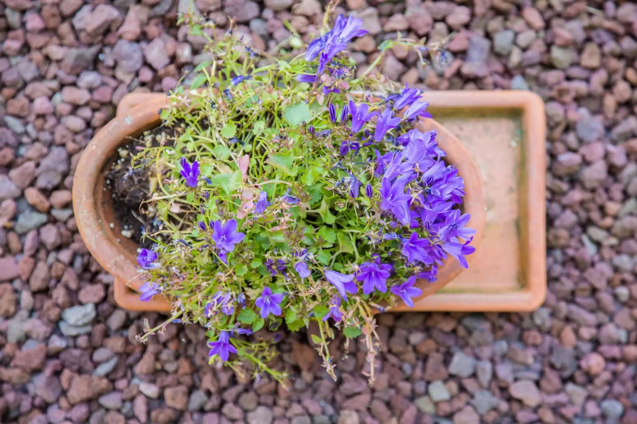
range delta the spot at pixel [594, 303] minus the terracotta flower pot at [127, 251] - 0.129 m.
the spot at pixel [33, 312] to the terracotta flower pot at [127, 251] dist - 0.164 m.
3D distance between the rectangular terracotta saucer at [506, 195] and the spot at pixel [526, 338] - 0.127 m.
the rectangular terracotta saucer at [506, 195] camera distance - 0.645 m.
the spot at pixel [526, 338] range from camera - 0.686 m.
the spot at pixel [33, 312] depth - 0.682 m.
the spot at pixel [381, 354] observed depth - 0.681 m.
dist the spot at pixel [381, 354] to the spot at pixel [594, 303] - 0.184 m.
